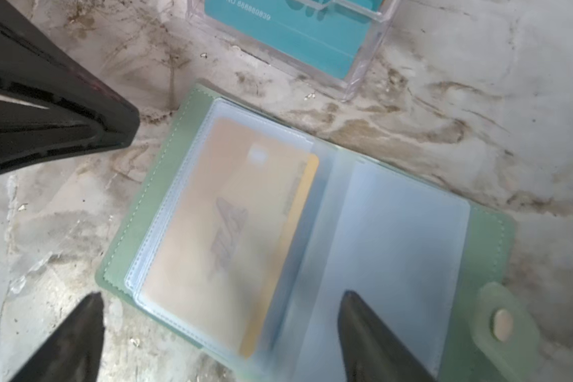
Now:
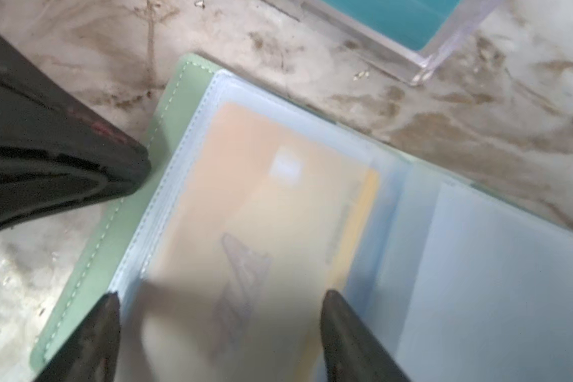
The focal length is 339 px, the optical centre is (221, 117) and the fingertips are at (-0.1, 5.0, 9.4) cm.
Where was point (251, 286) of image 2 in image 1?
[235, 230]
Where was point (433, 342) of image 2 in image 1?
[351, 262]
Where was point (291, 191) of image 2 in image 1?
[260, 170]
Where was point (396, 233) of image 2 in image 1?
[327, 194]
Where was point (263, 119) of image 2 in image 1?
[242, 126]
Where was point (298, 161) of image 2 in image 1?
[264, 151]
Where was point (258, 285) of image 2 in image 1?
[240, 229]
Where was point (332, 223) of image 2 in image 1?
[285, 188]
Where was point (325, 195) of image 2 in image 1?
[281, 170]
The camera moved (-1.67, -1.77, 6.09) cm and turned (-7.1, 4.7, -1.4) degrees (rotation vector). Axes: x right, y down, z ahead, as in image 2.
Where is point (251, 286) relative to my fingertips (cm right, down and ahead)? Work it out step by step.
Match in image 1: (235, 230)
Lens distortion: small
Without the rotation = (235, 230) rotated by (7.1, -4.7, 1.4) degrees = (205, 185)
Shift in y = 185 - 286 = -101 px
Pixels from centre = 185 - 117 = 68 px
Depth = (focal length * move down - pixels from centre * move ahead) / shift = (339 * (-1.77) - 68 * 6.09) / (-101) = (-600.03 - 414.12) / (-101) = -1014.15 / (-101) = 10.0 cm
Right of the camera ≈ 0.9 cm
Down from the camera ≈ 4.7 cm
Offset = (right, down, depth) - fingertips = (0.9, 4.7, 10.0) - (-0.1, 5.0, 9.4) = (1.0, -0.3, 0.6) cm
Between the fingers? maybe
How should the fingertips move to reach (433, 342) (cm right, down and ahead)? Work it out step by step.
Match in image 1: (351, 262)
Lens distortion: small
Without the rotation = (351, 262) rotated by (7.1, -4.7, 1.4) degrees = (312, 214)
Shift in y = 214 - 342 = -128 px
Pixels from centre = 214 - 117 = 97 px
Depth = (focal length * move down - pixels from centre * move ahead) / shift = (339 * (-1.77) - 97 * 6.09) / (-128) = (-600.03 - 590.73) / (-128) = -1190.76 / (-128) = 9.3 cm
Right of the camera ≈ 5.8 cm
Down from the camera ≈ 5.8 cm
Offset = (right, down, depth) - fingertips = (5.8, 5.8, 9.3) - (-0.1, 5.0, 9.4) = (5.9, 0.8, -0.1) cm
Between the fingers? no
